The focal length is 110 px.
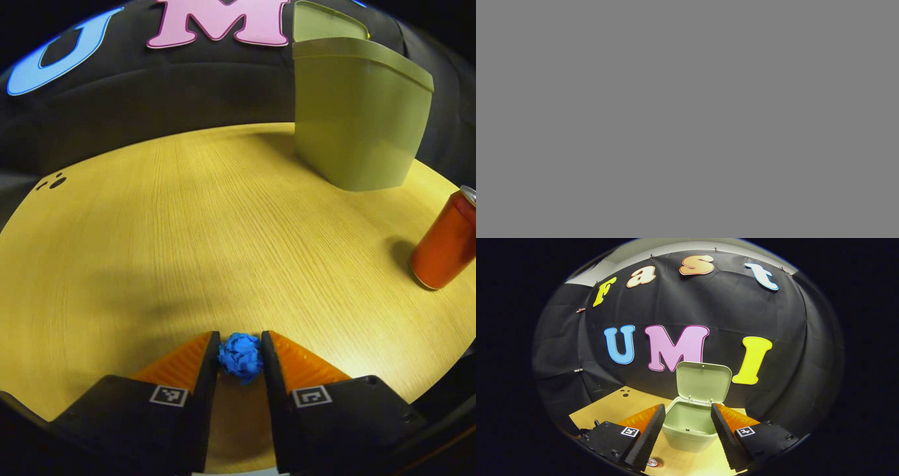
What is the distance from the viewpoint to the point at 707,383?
35.0cm

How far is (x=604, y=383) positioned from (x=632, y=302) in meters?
0.907

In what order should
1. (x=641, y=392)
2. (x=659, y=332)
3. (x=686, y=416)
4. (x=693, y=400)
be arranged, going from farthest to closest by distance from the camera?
(x=641, y=392), (x=659, y=332), (x=686, y=416), (x=693, y=400)

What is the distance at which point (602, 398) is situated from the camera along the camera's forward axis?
629 millimetres

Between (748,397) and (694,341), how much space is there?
0.497m

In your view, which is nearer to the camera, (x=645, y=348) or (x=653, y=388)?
(x=645, y=348)

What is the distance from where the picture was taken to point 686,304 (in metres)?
0.442

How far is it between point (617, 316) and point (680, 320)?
1.546 ft

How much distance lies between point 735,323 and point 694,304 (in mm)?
213

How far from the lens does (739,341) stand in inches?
17.32

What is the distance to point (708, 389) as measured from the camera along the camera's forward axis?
1.167 ft

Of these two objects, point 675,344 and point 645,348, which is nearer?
point 675,344

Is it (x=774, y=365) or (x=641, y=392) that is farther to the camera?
(x=641, y=392)

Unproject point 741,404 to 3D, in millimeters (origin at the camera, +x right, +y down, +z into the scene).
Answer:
(355, 331, 592)

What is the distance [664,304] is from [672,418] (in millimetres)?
609

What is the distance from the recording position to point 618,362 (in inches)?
27.40

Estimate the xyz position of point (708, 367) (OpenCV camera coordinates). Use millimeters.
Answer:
(65, 21, 323)

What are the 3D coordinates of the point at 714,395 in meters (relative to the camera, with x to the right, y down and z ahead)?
(0.094, 0.143, 0.360)

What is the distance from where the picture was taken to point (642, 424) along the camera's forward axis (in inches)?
3.32

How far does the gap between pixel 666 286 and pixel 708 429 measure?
2.830 ft

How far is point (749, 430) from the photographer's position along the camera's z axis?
0.197 ft

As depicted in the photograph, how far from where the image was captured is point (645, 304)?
488mm

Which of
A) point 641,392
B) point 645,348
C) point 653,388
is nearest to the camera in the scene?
point 645,348
